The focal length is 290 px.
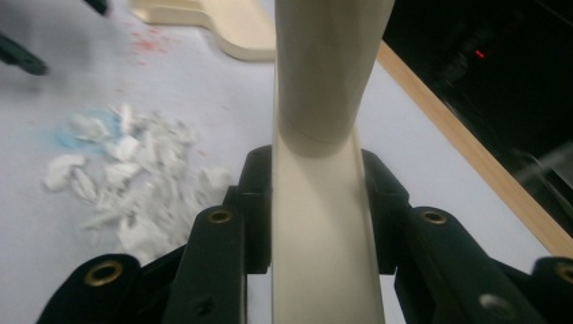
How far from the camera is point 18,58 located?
21.4 centimetres

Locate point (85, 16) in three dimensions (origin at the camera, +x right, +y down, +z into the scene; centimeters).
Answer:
(-21.5, -15.6, 31.3)

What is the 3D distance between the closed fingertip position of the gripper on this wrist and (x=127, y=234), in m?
0.146

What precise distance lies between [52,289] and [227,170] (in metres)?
0.135

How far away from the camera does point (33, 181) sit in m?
0.198

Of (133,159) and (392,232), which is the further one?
(133,159)

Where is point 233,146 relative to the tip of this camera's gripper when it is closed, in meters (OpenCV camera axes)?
(-0.057, -0.020, 0.155)

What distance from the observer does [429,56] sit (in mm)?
1598

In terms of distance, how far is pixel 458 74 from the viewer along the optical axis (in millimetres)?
1764

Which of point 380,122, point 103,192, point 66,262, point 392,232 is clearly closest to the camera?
point 392,232

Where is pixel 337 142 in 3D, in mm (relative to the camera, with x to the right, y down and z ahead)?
(17, -6, 96)

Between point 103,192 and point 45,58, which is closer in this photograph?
point 103,192

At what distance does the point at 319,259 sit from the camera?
0.074 meters

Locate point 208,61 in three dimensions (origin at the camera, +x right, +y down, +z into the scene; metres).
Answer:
(-0.087, -0.113, 0.330)

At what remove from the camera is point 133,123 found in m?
0.249

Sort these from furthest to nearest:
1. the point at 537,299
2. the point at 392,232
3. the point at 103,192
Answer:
the point at 103,192 → the point at 392,232 → the point at 537,299

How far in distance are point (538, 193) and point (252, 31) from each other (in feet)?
5.326

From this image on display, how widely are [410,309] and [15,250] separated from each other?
21.5 centimetres

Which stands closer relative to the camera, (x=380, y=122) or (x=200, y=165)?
(x=200, y=165)

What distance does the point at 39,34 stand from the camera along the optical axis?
0.278 m

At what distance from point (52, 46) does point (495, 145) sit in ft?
6.015

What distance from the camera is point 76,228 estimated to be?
18.8 cm

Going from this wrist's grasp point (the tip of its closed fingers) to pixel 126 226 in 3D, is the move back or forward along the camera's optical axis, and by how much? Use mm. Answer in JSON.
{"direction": "forward", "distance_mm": 84}

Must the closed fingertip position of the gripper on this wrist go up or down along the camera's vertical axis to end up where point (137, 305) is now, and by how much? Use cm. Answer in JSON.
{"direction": "down", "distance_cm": 2.2}

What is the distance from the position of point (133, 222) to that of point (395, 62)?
471mm

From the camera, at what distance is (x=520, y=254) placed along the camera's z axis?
0.984 feet

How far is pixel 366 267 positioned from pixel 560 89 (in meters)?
1.754
